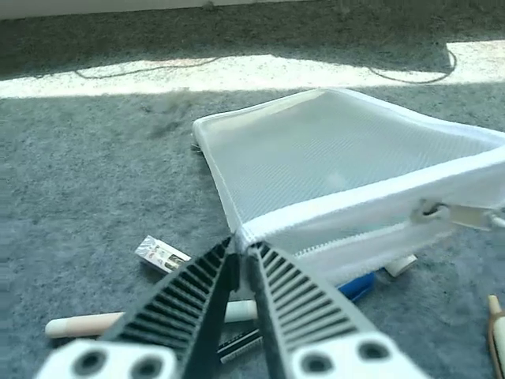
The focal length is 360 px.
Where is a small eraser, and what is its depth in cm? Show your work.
Pixel: (153, 250)
Opposite edges: (155, 267), (168, 244)
Size in the image = √((168 - 155)² + (267 - 244)²) = 26 px
True size ≈ 1.7 cm
Distance from the camera = focal length × true size / size in the image = 360 × 1.7 / 26 = 23.5 cm
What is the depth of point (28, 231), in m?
0.282
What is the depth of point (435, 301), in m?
0.236
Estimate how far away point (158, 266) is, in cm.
24.6
